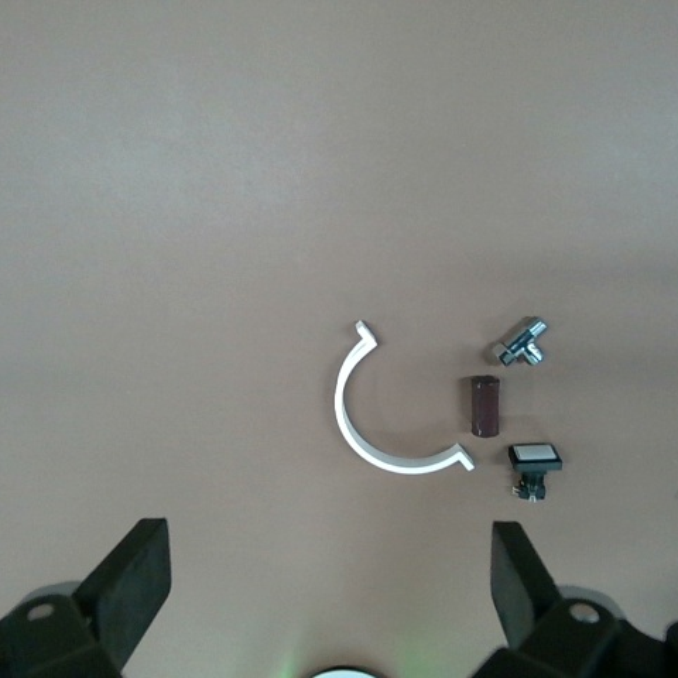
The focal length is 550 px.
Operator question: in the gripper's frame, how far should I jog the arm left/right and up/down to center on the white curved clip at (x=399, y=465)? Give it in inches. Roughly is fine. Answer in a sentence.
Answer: To line the gripper up with the white curved clip at (x=399, y=465) in its own frame, it should move 2 inches to the right and 4 inches down.
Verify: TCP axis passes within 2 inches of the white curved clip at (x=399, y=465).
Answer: No.
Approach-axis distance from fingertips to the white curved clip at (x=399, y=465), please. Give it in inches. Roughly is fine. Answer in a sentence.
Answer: Ignoring sideways offset, the white curved clip at (x=399, y=465) is ahead of the fingertips along the approach axis by 17 inches.
